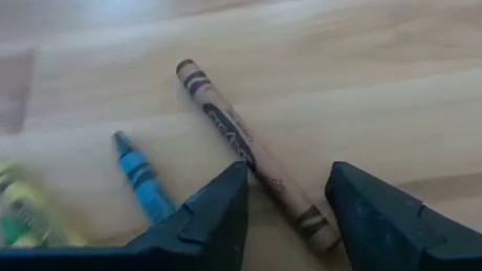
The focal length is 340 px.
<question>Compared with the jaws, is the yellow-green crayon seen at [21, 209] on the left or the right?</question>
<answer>left</answer>
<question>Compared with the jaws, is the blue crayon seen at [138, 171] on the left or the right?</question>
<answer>left</answer>
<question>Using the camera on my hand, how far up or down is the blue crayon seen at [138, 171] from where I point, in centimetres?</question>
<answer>up: 0.8</answer>
